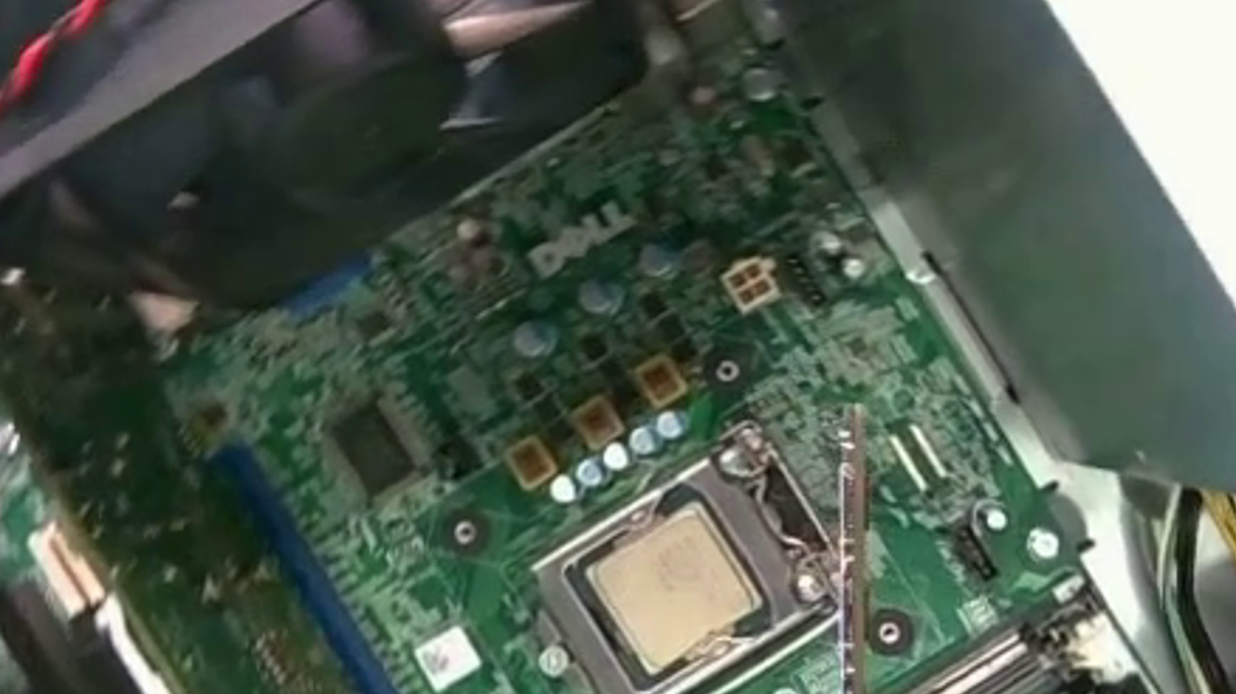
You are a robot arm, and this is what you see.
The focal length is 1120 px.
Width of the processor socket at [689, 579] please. 45 mm
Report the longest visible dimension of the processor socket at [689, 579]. 66 mm
